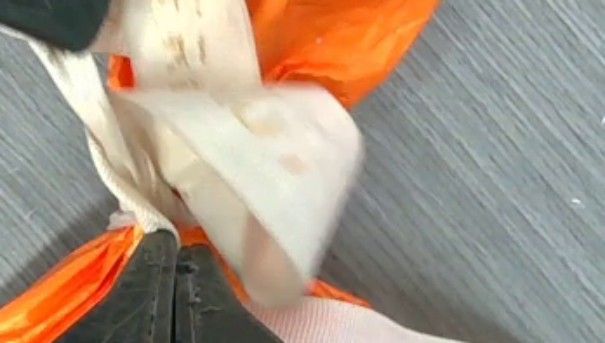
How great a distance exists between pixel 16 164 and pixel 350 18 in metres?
0.104

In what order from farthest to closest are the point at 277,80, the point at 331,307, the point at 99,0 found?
1. the point at 331,307
2. the point at 277,80
3. the point at 99,0

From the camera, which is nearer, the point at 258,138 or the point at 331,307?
the point at 258,138

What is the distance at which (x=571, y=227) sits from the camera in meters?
0.226

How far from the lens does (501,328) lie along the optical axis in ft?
0.733

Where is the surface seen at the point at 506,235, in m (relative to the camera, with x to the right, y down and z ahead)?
(0.056, 0.018, 0.223)

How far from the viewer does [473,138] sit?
220mm

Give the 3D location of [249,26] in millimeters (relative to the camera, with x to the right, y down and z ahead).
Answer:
(-10, -26, 136)

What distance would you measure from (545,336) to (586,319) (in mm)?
13

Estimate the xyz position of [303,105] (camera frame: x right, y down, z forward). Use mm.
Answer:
(0, -13, 144)

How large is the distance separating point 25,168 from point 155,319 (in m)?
0.120

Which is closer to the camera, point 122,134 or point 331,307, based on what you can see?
point 122,134

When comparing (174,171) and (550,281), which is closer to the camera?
(174,171)

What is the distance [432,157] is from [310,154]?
0.084 metres

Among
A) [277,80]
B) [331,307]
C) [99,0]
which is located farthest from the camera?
[331,307]

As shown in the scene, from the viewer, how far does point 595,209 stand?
22.6 cm

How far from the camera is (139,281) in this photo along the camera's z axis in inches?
4.47

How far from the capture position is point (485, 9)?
22.0 centimetres

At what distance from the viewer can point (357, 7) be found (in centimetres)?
15.6

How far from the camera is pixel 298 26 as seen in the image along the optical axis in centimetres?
15.2

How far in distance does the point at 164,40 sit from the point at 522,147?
128 mm

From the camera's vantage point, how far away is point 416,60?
21.7cm
